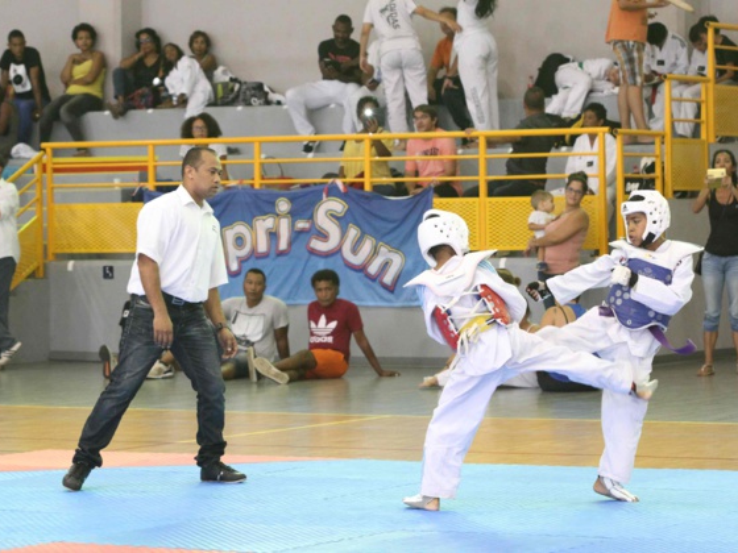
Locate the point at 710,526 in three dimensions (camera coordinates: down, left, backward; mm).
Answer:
(1308, -1790, -7865)

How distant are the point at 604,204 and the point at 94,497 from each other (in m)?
9.96

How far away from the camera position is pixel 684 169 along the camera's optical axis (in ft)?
62.3

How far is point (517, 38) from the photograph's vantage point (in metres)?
23.5

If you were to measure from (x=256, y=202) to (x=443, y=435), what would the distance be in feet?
37.7

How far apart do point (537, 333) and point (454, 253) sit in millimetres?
705

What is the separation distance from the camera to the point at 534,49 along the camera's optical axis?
2333cm

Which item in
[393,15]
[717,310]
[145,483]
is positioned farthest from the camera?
[393,15]

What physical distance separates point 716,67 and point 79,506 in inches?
514

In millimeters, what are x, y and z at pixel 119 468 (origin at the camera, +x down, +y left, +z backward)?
(1335, 1738, -10425)

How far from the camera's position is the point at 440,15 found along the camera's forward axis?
70.7 feet

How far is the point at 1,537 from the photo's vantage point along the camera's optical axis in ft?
25.6

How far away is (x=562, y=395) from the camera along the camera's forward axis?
15195 millimetres

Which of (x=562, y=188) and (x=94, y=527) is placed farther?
(x=562, y=188)

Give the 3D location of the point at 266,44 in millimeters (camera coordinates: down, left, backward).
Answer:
(-3989, 1752, -25706)

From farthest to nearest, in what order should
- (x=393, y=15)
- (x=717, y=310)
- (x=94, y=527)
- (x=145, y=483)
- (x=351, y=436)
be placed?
(x=393, y=15), (x=717, y=310), (x=351, y=436), (x=145, y=483), (x=94, y=527)

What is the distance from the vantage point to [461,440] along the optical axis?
854 cm

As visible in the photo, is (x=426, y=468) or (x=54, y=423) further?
(x=54, y=423)

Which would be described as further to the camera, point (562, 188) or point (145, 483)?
point (562, 188)

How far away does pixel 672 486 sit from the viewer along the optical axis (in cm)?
926

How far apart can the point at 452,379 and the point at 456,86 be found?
1334 centimetres

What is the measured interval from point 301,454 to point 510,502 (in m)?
2.76

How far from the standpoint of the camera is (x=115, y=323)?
67.6ft
